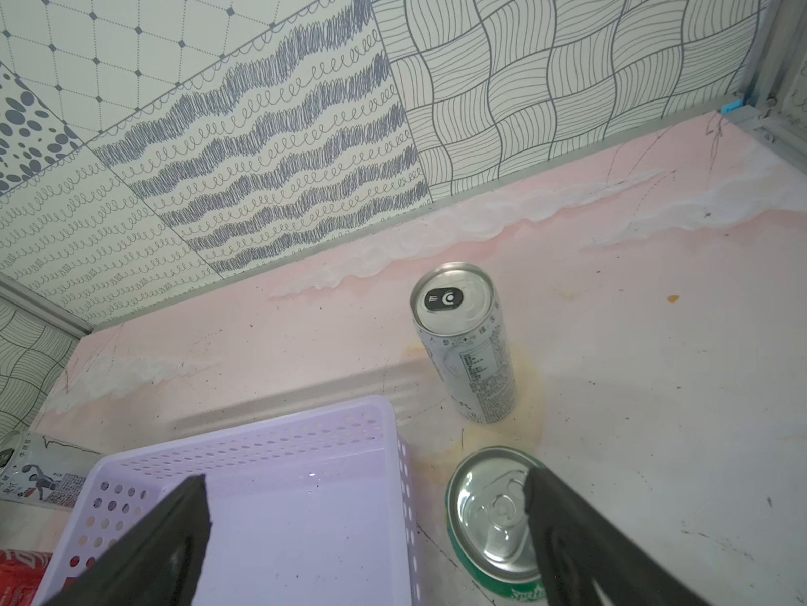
How far should the fingers shift up or down, in the wrist frame, to be in line with the lilac basket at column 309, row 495, in inches? Round it. Use signs: + is down. 9
Is the silver-white can at column 454, row 301 less than 4 inches from where the fingers end? no
How much do the fingers need to go left or right to get in line with the lilac basket, in inches? Round it. Positive means right. -2
What vertical jog, in the gripper's frame, puts the fingertips in line with the bright green can at column 487, row 528, in inches? Round it. Positive means down. 3
Align with the bright green can at column 487, row 528: left or right? right
distance camera the bright green can at column 487, row 528
[inches] Round it. 7
The lilac basket: still ahead of the fingertips after they advance 8 inches in the direction they face? no
